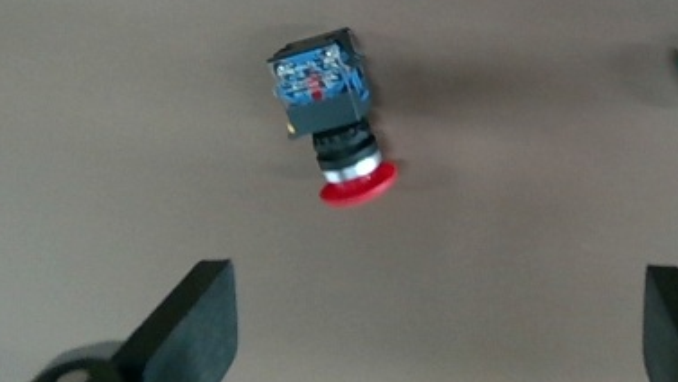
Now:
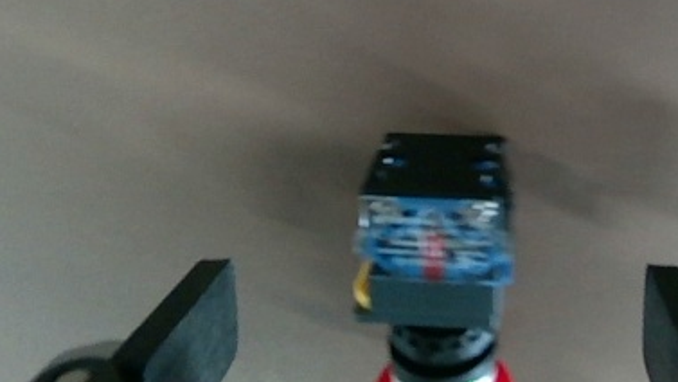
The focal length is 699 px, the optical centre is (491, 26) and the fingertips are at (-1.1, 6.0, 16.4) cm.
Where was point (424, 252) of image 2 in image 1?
[308, 85]
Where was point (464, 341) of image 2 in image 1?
[348, 133]
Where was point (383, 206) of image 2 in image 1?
[282, 66]
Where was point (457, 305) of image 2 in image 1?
[335, 111]
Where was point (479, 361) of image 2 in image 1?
[362, 145]
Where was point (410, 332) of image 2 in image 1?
[319, 138]
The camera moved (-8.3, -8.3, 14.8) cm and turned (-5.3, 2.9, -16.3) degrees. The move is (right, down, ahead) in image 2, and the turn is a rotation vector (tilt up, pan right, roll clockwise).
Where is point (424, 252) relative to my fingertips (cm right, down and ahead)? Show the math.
In image 1: (308, 85)
Lens distortion: small
With the camera's turn undone = (308, 85) rotated by (5.3, -2.9, 16.3) degrees = (270, -38)
Parallax in y = -38 - 252 = -290 px
Pixels from centre = -38 - 26 = -64 px
Depth = (focal length * move down - pixels from centre * move ahead) / parallax = (699 * (-8.3) - (-64) * 14.8) / (-290) = (-5801.7 - (-947.2)) / (-290) = -4854.5 / (-290) = 16.7 cm
Right of the camera = (x - centre x) * depth / focal length = (424 - 491) * 16.7 / 699 = -1.6 cm
Down from the camera = (y - centre y) * depth / focal length = (252 - 26) * 16.7 / 699 = 5.4 cm
From the fingertips = (right, down, depth) - fingertips = (-1.6, 5.4, 16.7) - (-1.1, 6.0, 16.4) = (-0.5, -0.6, 0.3) cm
Between the fingers? yes
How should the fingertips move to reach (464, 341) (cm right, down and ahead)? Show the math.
In image 1: (348, 133)
Lens distortion: small
With the camera's turn undone = (348, 133) rotated by (5.3, -2.9, 16.3) degrees = (297, 20)
Parallax in y = 20 - 341 = -321 px
Pixels from centre = 20 - 26 = -6 px
Depth = (focal length * move down - pixels from centre * move ahead) / parallax = (699 * (-8.3) - (-6) * 14.8) / (-321) = (-5801.7 - (-88.8)) / (-321) = -5712.9 / (-321) = 17.8 cm
Right of the camera = (x - centre x) * depth / focal length = (464 - 491) * 17.8 / 699 = -0.7 cm
Down from the camera = (y - centre y) * depth / focal length = (341 - 26) * 17.8 / 699 = 8.0 cm
From the fingertips = (right, down, depth) - fingertips = (-0.7, 8.0, 17.8) - (-1.1, 6.0, 16.4) = (0.4, 2.0, 1.4) cm
Between the fingers? no
